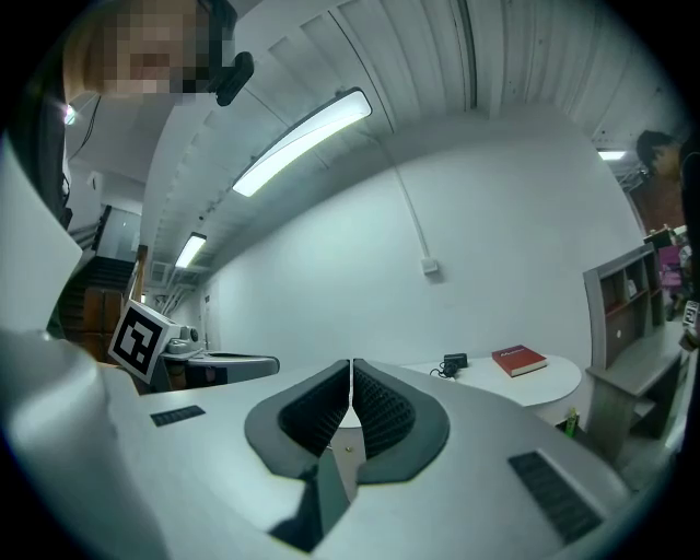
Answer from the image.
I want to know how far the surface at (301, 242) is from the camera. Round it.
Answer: Approximately 59 in.
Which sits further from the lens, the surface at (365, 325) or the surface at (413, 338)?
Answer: Farther: the surface at (365, 325)
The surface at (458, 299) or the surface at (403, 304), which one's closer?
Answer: It looks like the surface at (458, 299) is nearer.
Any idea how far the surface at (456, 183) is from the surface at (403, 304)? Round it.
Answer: Around 36 in.
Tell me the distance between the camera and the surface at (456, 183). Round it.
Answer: Roughly 37 in from the viewpoint.
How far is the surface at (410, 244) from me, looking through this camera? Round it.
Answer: It's roughly 41 in from the lens.
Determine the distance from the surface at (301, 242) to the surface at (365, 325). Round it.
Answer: 38 in or so.
